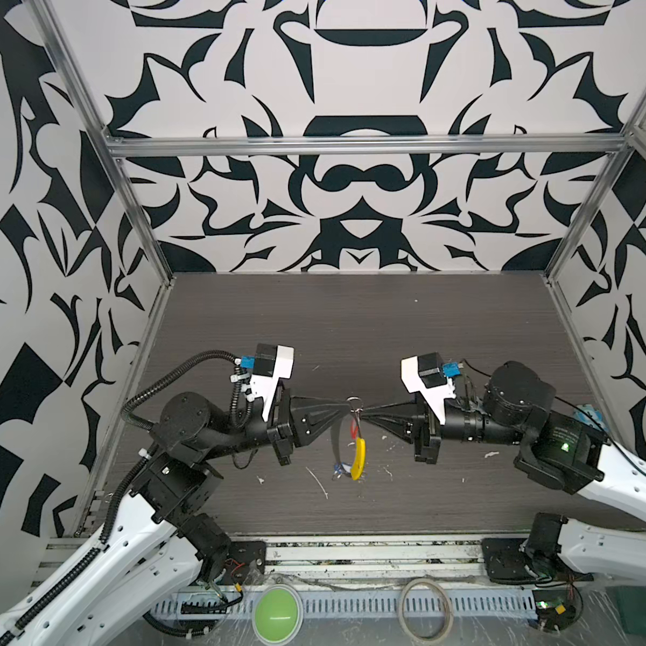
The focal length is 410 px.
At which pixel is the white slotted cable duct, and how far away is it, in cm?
(458, 601), 72.1 cm
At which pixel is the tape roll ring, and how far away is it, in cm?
(450, 612), 68.8 cm
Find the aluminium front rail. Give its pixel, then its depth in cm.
(327, 561), 76.2 cm
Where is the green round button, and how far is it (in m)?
(277, 615), 0.689 m
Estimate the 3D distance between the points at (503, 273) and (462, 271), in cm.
12.5
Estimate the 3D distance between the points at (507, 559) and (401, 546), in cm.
19.3
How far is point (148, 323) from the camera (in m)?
1.179
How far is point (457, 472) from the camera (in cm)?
86.5
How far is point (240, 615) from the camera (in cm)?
70.3
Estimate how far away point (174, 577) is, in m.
0.589
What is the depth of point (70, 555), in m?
0.450
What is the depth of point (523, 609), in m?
0.715
